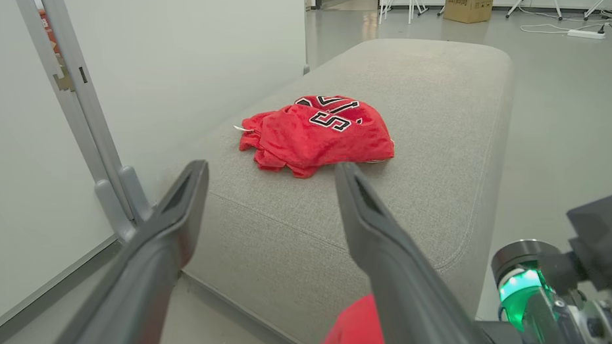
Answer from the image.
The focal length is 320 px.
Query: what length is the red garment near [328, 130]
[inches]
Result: I make the red garment near [328, 130] about 7.8 in.
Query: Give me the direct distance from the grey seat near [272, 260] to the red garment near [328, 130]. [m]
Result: Somewhere around 0.209 m.
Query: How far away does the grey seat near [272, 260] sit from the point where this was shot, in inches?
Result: Estimated at 18.4 in.
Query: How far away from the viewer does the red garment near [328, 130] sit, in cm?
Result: Close to 48.2 cm.
